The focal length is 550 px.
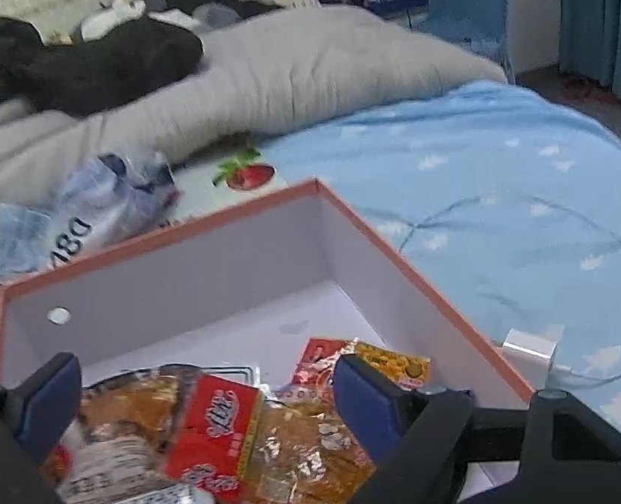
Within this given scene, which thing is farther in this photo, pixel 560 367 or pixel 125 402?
pixel 560 367

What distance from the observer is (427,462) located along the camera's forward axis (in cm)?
7.4

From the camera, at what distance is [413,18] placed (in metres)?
1.810

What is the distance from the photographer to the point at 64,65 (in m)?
0.945

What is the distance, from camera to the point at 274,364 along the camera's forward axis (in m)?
0.492

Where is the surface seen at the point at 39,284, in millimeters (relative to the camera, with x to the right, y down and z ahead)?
(-239, 31, 452)

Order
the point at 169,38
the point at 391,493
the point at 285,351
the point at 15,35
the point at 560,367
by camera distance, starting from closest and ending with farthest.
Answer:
1. the point at 391,493
2. the point at 560,367
3. the point at 285,351
4. the point at 169,38
5. the point at 15,35

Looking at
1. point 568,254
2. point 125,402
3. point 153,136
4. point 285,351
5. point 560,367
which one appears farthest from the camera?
point 153,136

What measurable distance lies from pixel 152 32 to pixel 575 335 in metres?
0.910

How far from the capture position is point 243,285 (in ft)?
1.763

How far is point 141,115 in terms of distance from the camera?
80.1 cm

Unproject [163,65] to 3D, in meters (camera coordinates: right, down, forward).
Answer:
(-0.256, -0.335, 0.926)

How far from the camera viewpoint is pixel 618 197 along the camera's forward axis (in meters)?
0.623

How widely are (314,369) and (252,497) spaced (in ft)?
0.358

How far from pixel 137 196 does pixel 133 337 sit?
0.718 ft

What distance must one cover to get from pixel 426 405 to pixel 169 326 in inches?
18.12

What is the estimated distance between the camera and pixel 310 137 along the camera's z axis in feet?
2.737

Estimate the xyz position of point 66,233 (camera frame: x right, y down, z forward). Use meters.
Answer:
(-0.290, -0.021, 0.618)

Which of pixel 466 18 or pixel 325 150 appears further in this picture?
pixel 466 18

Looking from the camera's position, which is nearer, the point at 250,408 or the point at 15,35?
the point at 250,408

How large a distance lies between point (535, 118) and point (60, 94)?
2.648 ft

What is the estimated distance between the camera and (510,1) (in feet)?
6.527

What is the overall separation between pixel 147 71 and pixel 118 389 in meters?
0.684
